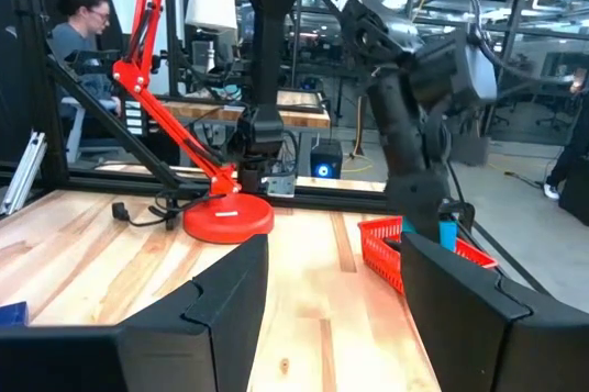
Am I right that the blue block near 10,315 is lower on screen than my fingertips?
Yes.

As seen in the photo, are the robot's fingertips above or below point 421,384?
In the photo, the robot's fingertips are above point 421,384.

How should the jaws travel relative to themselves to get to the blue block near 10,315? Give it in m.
The fingertips need to go 0.295 metres to the left, 0.175 metres down and 0.180 metres forward.

